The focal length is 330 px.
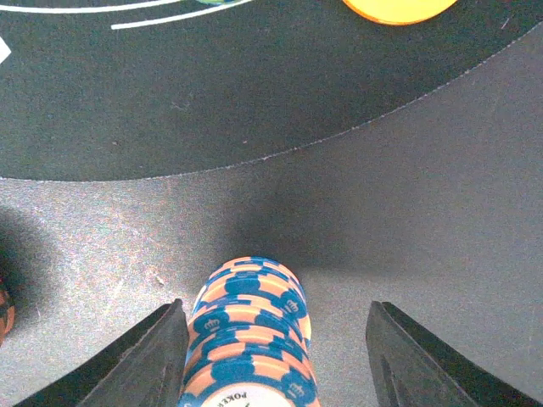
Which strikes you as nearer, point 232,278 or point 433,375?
point 433,375

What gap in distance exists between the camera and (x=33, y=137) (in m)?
0.10

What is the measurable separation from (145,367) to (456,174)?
0.364 feet

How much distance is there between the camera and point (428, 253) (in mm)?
122

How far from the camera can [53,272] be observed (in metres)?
0.12

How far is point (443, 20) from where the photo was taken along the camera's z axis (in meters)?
0.10

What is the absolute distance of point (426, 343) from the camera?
0.07m

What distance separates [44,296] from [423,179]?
0.468 feet

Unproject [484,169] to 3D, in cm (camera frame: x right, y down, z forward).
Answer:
(7.5, -1.2, 11.4)

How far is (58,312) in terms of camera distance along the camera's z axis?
122 mm

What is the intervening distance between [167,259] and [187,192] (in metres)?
0.03

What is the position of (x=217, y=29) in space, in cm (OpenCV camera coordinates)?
(-1.5, -5.3, 9.9)

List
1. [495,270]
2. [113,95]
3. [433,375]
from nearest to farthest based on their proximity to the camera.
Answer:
1. [433,375]
2. [113,95]
3. [495,270]

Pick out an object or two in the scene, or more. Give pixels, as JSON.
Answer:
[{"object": "orange disc", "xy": [394, 9]}]

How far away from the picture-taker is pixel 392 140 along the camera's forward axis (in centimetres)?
11.1

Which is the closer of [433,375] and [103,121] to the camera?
[433,375]

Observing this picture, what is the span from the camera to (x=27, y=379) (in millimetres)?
129

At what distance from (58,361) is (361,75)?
0.499 feet
